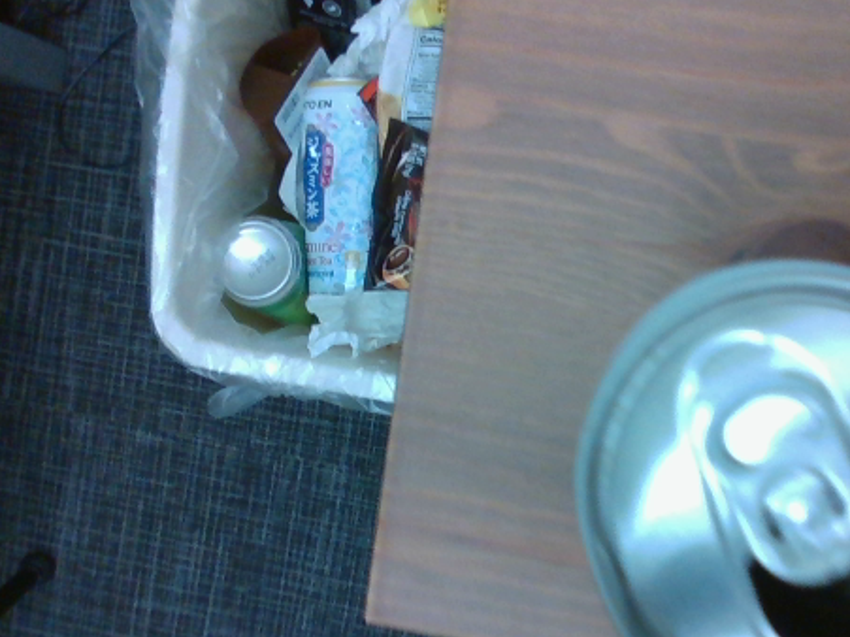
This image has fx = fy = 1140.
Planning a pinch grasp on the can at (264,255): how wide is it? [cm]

4.9

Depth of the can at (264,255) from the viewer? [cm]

71.8

